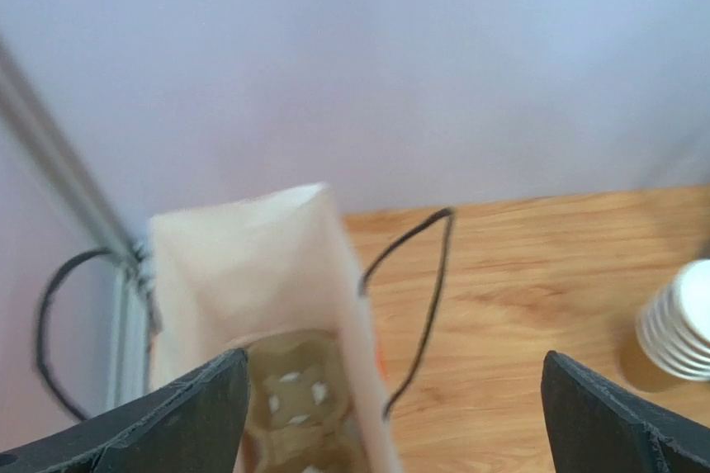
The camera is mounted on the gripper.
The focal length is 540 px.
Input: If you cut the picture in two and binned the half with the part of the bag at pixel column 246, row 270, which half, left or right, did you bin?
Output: Left
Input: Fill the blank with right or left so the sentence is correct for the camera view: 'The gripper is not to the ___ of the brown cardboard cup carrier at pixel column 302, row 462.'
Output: Left
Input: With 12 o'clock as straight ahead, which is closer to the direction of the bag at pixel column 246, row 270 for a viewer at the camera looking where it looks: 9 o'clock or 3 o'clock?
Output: 9 o'clock
